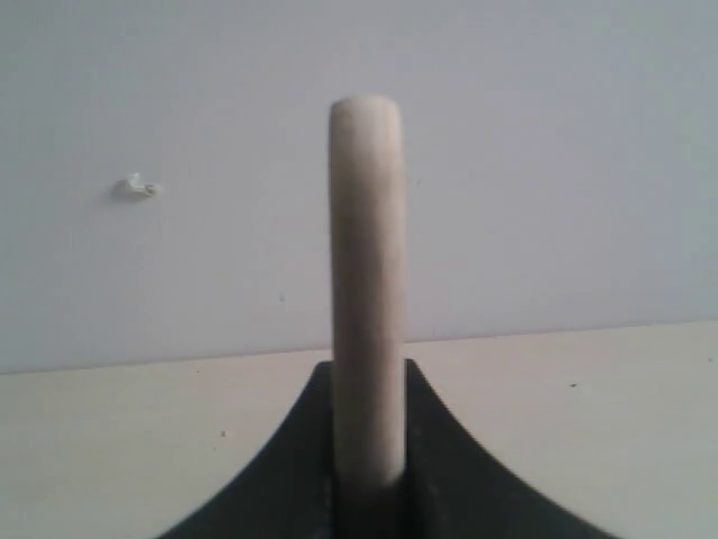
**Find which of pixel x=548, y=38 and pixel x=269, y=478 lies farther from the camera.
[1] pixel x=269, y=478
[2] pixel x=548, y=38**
2

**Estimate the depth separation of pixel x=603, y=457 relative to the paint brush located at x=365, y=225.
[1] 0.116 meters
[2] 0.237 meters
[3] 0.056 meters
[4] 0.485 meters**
2

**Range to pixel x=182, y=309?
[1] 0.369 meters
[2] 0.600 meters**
1

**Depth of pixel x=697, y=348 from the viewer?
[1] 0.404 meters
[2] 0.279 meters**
1

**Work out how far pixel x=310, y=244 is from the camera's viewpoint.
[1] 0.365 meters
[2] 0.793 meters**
1

